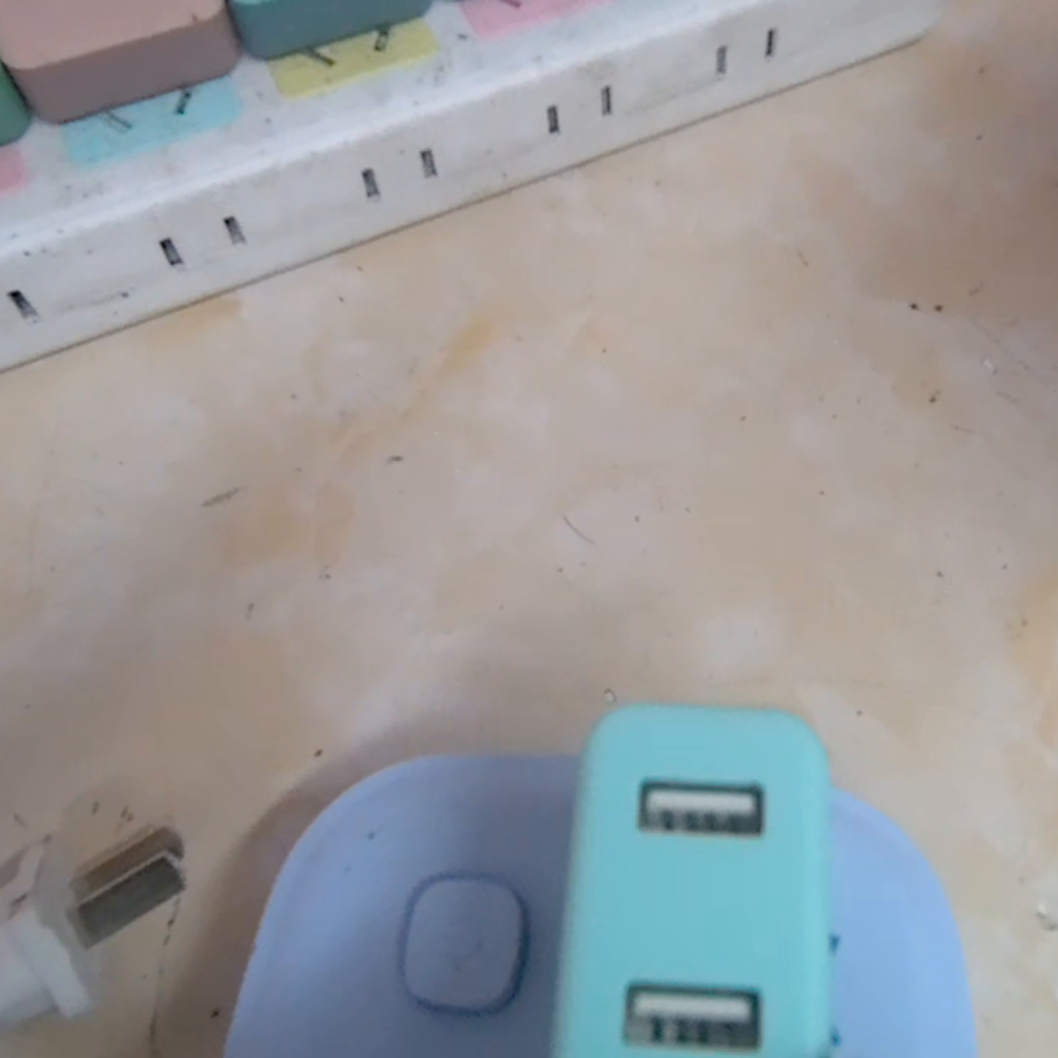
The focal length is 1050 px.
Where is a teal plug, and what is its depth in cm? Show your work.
Location: (691, 1032)
Edges: (562, 935), (828, 948)
Size in the image = sqrt((828 - 562)^2 + (948 - 935)^2) = 266 px
Actual size ≈ 2.5 cm
Distance from the camera = focal length * actual size / size in the image = 1050 * 2.5 / 266 = 9.9 cm
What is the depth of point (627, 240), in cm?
23.9
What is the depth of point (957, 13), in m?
0.277
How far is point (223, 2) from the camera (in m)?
0.206
